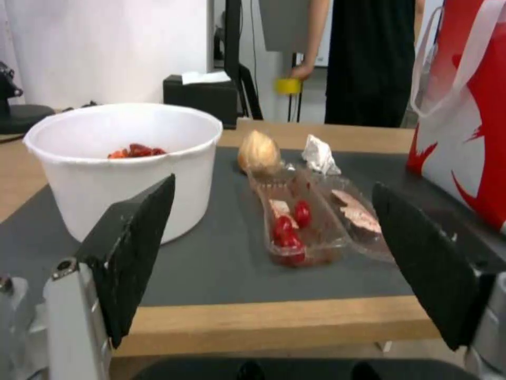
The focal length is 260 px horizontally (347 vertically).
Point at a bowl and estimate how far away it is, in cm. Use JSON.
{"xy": [73, 141], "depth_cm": 34.5}
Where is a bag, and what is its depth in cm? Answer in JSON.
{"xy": [457, 152], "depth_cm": 41.9}
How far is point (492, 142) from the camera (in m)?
0.362
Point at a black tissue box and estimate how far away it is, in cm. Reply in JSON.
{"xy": [215, 99], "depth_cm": 70.2}
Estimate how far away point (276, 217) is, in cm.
34.2
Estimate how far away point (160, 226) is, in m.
0.111
